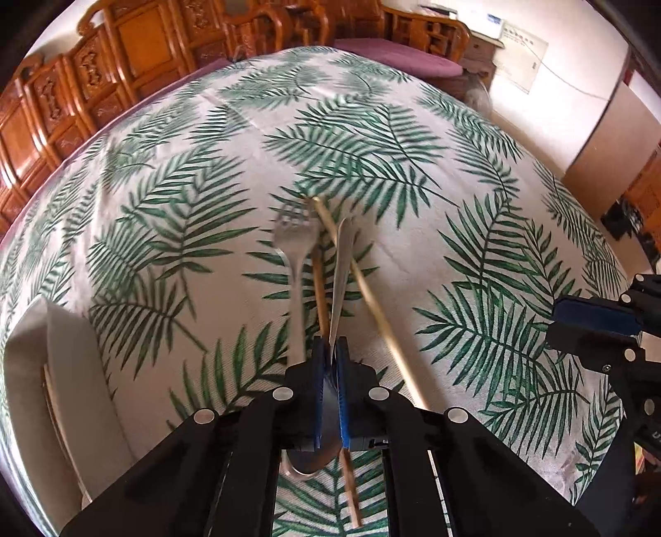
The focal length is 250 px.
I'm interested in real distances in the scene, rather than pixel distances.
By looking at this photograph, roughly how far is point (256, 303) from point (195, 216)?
0.307 ft

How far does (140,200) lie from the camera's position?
18.5 centimetres

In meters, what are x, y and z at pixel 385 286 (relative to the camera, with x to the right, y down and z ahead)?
(0.033, 0.003, 0.150)

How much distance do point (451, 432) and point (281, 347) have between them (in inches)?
3.83

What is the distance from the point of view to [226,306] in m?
0.144

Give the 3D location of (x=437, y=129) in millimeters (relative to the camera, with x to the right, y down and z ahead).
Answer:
(120, -169, 229)

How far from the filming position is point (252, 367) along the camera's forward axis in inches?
5.06

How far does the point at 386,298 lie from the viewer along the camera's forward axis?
0.146 meters

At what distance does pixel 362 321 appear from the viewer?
140mm

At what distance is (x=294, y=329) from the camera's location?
13.8 cm

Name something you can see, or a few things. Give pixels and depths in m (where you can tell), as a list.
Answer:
- white box (50, 364)
- silver spoon (342, 273): 0.152 m
- silver fork (294, 248): 0.160 m

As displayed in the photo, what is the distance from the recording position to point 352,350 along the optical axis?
133 mm

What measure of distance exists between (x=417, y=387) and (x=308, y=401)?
0.072 m

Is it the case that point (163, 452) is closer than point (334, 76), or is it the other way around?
point (163, 452)

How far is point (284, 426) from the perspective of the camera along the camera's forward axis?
70 millimetres

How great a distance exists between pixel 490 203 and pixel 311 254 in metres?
0.162

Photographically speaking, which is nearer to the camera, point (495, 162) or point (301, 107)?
point (495, 162)

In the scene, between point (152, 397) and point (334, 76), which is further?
point (334, 76)
